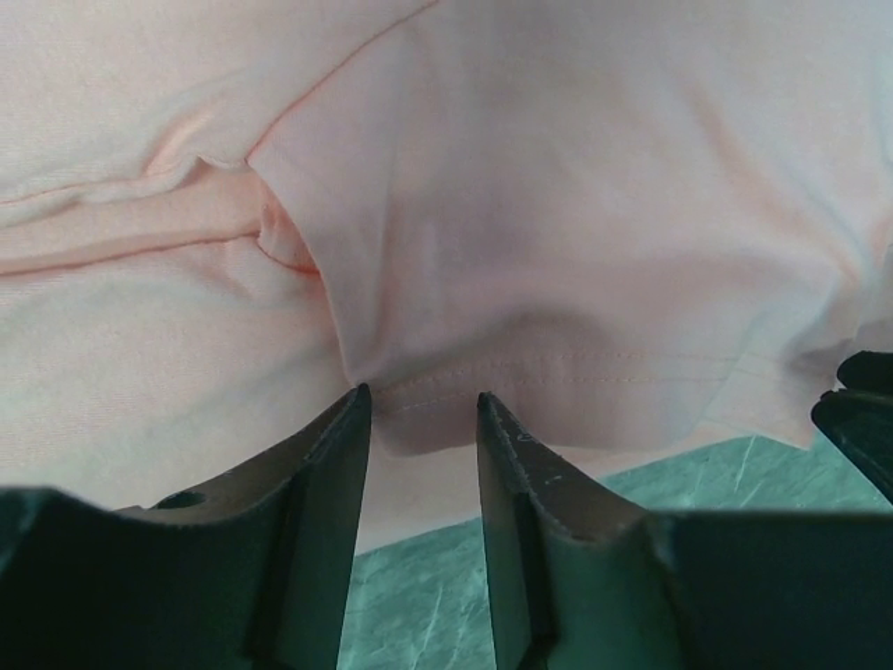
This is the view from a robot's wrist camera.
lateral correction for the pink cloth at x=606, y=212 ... Right.
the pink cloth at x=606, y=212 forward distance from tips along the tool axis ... 1.8in.
